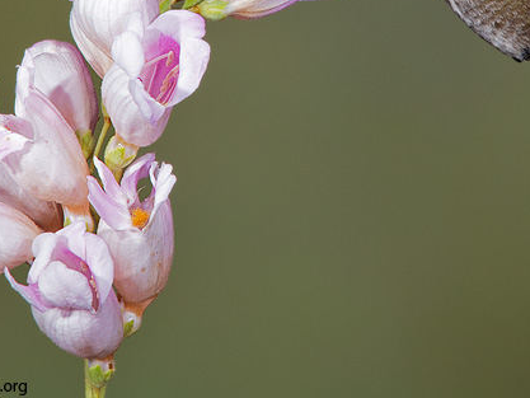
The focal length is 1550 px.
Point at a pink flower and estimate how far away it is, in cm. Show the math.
Position in the image: (136, 229)
Edge pixels: (132, 163), (137, 323)
Size in pixels = √((137 - 132)² + (323 - 163)²) = 160 px
Actual size ≈ 2.7 cm
Depth = focal length × actual size / size in pixels = 1550 × 2.7 / 160 = 26.2 cm
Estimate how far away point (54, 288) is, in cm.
24.9
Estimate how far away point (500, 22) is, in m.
0.343
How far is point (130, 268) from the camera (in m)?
0.258
